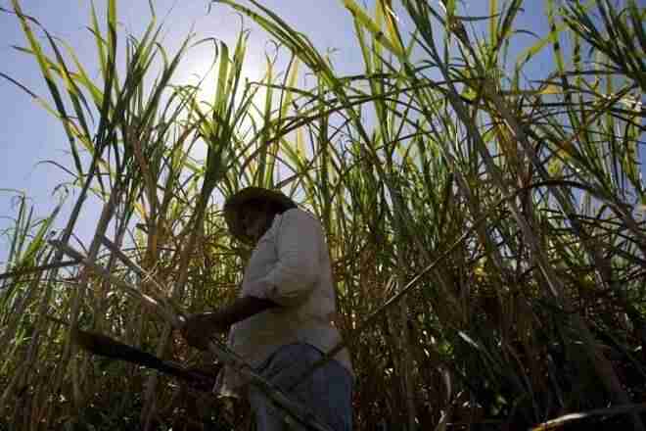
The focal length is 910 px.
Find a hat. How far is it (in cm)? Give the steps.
Position in the image: (246, 198)
Edge pixels: (225, 219), (280, 192)
Size in the image = sqrt((280 - 225)^2 + (219 - 192)^2) = 61 px
True size ≈ 26.4 cm
Depth = focal length * true size / size in the image = 910 * 26.4 / 61 = 393.8 cm
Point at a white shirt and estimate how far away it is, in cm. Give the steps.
Position in the image: (290, 289)
Edge pixels: (239, 393), (309, 215)
Size in the image = sqrt((309 - 239)^2 + (393 - 215)^2) = 191 px
True size ≈ 72.0 cm
Depth = focal length * true size / size in the image = 910 * 72.0 / 191 = 343.0 cm
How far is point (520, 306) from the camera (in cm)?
326.6
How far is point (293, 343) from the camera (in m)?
3.37
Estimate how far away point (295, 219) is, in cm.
353.6
